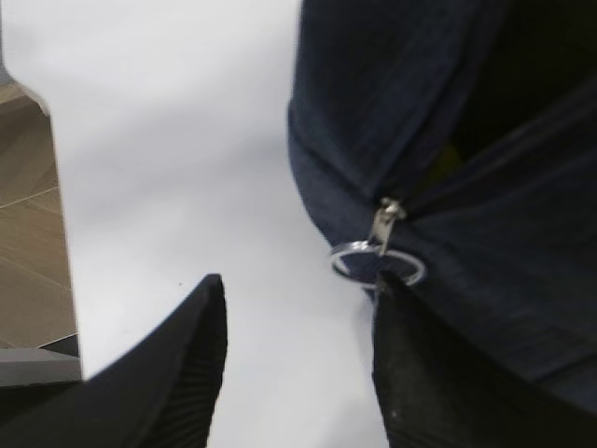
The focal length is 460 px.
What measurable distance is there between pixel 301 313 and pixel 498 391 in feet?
0.471

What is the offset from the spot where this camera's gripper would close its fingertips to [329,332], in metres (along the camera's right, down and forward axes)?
(0.014, 0.030, 0.081)

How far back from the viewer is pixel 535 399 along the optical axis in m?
0.066

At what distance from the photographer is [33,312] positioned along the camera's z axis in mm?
1140

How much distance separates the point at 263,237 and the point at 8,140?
1.511 m

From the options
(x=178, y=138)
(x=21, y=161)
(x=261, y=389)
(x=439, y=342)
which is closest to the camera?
(x=439, y=342)

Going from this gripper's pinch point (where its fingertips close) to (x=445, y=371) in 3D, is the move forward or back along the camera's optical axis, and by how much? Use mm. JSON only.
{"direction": "back", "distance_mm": 46}

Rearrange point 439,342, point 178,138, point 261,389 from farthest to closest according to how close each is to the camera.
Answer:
point 178,138
point 261,389
point 439,342

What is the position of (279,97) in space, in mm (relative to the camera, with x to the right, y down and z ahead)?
(-13, -66, 276)

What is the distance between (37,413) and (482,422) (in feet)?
0.198

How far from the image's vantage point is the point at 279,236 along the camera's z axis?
22.9 cm

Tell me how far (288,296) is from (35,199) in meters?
1.332

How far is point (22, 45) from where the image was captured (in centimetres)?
31.8

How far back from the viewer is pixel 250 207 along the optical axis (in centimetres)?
23.9

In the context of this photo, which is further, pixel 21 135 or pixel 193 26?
pixel 21 135

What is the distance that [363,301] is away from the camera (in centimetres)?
20.9

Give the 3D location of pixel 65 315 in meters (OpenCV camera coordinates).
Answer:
(-0.575, 0.265, 1.130)

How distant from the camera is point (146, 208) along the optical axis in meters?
0.242

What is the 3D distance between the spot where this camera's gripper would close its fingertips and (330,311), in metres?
0.090

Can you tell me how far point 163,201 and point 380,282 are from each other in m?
0.164

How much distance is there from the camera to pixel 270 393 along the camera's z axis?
19.1 centimetres

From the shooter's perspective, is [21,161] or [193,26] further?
[21,161]

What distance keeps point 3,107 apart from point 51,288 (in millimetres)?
713

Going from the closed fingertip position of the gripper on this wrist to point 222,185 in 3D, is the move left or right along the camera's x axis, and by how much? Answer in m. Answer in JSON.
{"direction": "left", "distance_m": 0.041}

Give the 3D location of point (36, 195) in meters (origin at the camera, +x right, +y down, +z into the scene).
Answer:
(-0.753, -0.033, 1.318)

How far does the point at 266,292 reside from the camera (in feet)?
0.702

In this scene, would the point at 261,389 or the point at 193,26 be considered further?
the point at 193,26
